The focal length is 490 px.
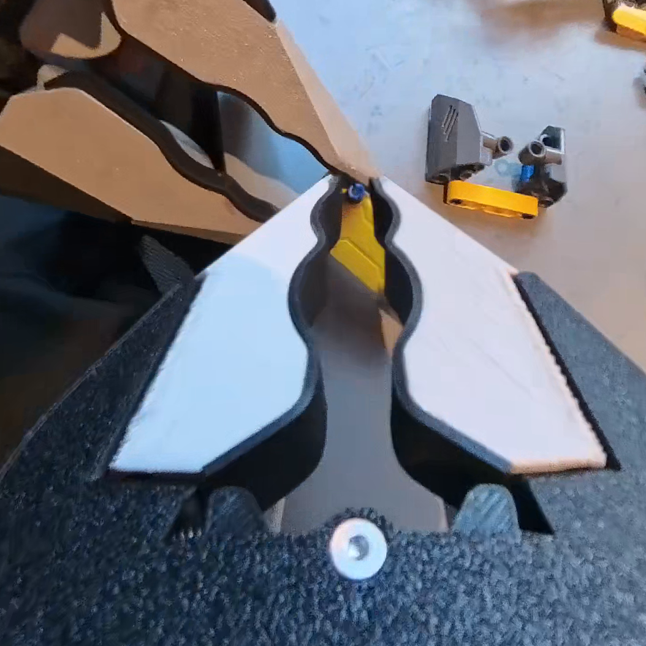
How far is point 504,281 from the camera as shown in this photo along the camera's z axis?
93 millimetres

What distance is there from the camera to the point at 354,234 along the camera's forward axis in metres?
0.15

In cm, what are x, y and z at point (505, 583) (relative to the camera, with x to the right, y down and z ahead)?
(1.9, 2.5, 5.4)

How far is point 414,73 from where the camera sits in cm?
19.6

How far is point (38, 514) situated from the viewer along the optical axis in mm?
66

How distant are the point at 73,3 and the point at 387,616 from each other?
0.16 metres

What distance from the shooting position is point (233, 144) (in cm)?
17.8

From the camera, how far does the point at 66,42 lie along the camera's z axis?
13.6 centimetres

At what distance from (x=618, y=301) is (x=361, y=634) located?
0.634ft

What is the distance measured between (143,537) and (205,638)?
0.01 meters

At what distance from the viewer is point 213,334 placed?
86mm

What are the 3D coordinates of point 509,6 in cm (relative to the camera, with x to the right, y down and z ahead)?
(9.1, -15.7, 21.1)

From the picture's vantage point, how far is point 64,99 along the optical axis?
12.5 centimetres

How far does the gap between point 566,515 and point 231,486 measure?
1.63 inches

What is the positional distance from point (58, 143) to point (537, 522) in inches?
5.45

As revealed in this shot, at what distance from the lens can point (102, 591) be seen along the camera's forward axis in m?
0.06

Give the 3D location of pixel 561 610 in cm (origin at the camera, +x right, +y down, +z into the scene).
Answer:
(2.3, 2.6, 5.2)
